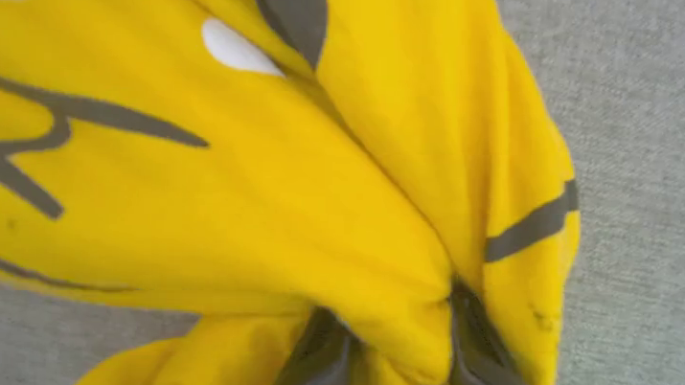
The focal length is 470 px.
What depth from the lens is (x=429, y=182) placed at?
0.080m

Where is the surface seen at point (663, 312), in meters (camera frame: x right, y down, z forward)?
(0.069, 0.025, 0.093)

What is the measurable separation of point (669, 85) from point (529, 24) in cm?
3.2

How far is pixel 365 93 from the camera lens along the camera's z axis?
0.081 m

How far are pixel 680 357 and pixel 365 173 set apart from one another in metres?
0.079

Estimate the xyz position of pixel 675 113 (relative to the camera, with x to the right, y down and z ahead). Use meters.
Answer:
(0.068, -0.016, 0.093)

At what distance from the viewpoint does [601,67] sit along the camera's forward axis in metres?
0.094

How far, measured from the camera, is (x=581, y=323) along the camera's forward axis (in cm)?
9.4

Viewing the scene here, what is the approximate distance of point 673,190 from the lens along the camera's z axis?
0.093 meters

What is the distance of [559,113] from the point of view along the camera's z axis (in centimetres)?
9.5

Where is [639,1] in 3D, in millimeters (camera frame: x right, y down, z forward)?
(59, -38, 93)

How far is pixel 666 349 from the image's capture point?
0.303 ft

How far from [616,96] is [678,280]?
41 mm

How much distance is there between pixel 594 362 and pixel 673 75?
62mm

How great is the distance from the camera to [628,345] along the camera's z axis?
9.3 centimetres

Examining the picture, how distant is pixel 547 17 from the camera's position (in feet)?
0.310
